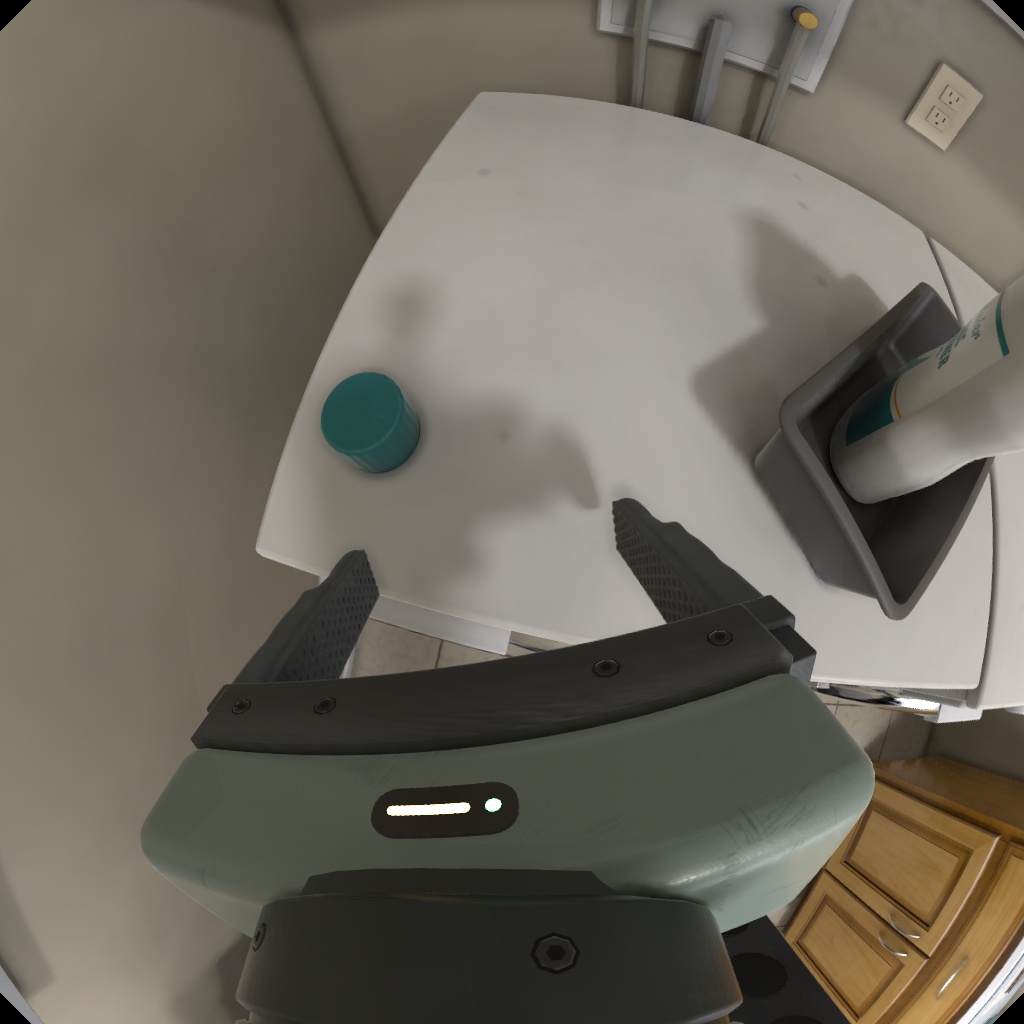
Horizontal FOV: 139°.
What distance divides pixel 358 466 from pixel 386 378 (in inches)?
2.11

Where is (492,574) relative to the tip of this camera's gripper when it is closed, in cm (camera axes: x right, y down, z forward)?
(-0.1, 1.7, 4.1)

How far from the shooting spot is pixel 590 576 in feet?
0.732

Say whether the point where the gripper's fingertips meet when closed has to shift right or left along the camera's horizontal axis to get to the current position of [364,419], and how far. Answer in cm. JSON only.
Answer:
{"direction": "left", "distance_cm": 6.7}

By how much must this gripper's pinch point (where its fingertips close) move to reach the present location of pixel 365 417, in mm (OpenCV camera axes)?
(-67, -66, 23)

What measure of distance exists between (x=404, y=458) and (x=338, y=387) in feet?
0.182

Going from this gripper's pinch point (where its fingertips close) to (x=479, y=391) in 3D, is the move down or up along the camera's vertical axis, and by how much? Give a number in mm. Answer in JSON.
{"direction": "up", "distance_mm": 89}

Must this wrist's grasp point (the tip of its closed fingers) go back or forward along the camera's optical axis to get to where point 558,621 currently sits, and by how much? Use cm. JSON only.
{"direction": "forward", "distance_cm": 3.5}

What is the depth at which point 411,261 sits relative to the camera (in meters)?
0.269

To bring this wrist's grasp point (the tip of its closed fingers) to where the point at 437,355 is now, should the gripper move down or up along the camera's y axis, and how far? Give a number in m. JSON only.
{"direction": "up", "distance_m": 0.116}

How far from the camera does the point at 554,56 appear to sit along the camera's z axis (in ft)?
0.966

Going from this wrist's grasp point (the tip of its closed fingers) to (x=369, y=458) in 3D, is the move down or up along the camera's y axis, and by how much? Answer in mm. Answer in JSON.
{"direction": "up", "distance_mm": 45}

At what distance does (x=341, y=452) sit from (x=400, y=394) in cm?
4.3

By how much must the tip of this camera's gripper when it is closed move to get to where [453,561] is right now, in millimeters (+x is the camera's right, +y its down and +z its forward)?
(-23, 10, 43)

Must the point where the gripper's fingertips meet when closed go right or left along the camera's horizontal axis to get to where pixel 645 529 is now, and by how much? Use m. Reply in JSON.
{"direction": "right", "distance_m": 0.056}

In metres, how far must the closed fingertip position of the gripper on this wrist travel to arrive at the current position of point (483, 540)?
0.045

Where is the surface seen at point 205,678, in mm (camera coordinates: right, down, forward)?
(-474, 258, 500)

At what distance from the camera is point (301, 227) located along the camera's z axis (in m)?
0.486

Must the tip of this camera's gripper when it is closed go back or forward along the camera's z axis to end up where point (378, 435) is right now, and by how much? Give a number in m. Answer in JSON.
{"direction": "forward", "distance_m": 0.021}

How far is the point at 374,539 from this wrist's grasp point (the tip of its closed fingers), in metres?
0.084
